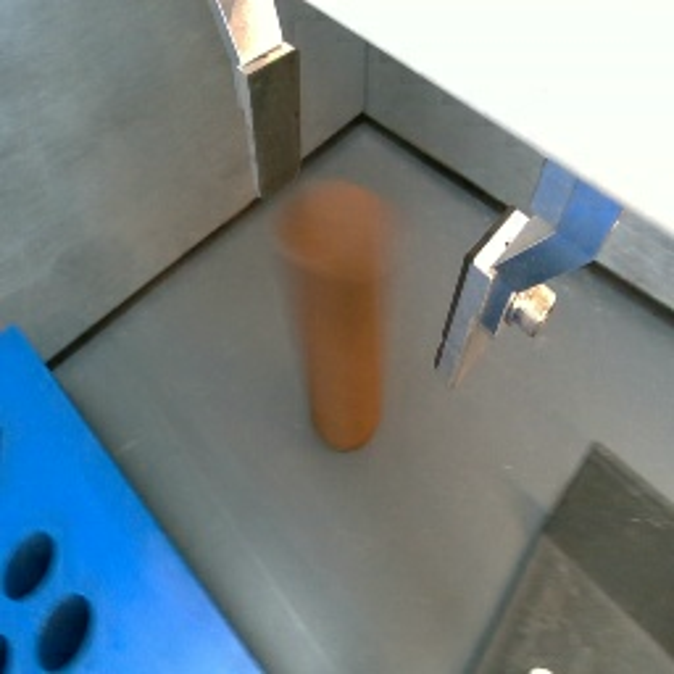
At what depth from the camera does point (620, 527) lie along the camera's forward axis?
17.8 cm

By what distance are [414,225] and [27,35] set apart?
0.852 feet

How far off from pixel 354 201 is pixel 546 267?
8.3 cm

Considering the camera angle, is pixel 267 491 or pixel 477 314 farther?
pixel 267 491

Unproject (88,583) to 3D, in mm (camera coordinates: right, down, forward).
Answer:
(-88, 67, 149)

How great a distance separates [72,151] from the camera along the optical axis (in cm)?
25.2

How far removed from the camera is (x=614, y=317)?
26.4 centimetres

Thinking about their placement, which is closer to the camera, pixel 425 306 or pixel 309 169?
pixel 425 306

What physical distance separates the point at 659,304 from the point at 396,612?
22.2 cm

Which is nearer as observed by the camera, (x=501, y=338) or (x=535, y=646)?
(x=535, y=646)

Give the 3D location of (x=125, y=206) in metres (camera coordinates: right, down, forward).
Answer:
(-0.134, -0.066, 0.269)

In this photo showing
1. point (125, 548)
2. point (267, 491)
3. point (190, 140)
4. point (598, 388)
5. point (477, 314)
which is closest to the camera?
point (477, 314)

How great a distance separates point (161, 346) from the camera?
262mm

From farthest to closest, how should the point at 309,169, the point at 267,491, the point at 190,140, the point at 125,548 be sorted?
the point at 309,169, the point at 190,140, the point at 267,491, the point at 125,548

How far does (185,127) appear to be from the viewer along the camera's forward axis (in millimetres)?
288

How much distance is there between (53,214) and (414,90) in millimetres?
272

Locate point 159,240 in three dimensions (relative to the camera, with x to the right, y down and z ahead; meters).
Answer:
(-0.117, -0.051, 0.282)

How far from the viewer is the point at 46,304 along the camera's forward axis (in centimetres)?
24.8

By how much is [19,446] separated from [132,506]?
5.9cm

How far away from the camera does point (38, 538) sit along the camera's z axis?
161mm

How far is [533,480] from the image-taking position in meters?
0.21

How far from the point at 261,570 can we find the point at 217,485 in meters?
0.04

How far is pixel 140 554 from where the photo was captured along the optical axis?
0.15 metres
